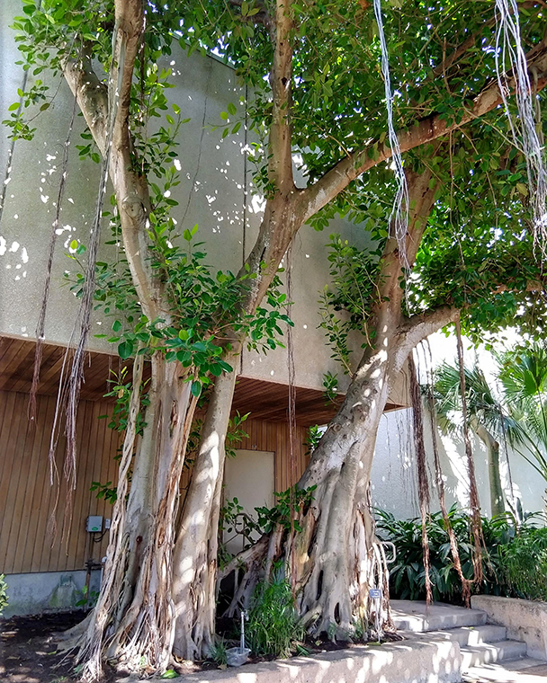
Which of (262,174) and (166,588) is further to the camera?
(262,174)

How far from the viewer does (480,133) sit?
16.1 ft

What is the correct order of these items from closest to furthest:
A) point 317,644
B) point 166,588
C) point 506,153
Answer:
point 166,588 → point 317,644 → point 506,153

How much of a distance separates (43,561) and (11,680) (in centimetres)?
261

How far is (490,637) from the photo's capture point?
5422 millimetres

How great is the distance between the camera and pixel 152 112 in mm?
4160

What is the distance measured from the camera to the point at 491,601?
5.76 metres

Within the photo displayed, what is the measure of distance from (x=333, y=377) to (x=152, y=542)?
2846 millimetres

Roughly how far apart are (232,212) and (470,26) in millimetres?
2685

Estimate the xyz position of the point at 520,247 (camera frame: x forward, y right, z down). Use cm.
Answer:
(568, 263, -100)

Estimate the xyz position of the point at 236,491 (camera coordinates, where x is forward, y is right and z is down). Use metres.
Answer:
(7.16, -0.50, 2.01)

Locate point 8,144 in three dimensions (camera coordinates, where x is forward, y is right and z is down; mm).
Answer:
(4398, -2184, -1628)

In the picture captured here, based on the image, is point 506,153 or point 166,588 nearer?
point 166,588

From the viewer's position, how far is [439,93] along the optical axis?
410 centimetres

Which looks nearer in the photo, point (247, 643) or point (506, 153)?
point (247, 643)

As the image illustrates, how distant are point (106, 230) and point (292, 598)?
355 centimetres

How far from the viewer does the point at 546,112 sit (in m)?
3.98

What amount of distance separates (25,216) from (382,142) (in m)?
2.90

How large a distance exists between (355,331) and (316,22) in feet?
10.8

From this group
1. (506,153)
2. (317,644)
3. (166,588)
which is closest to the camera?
(166,588)

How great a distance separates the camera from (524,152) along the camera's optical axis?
2168 millimetres

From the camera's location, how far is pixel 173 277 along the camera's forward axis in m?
3.68

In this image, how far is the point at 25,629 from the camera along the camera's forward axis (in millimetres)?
4602
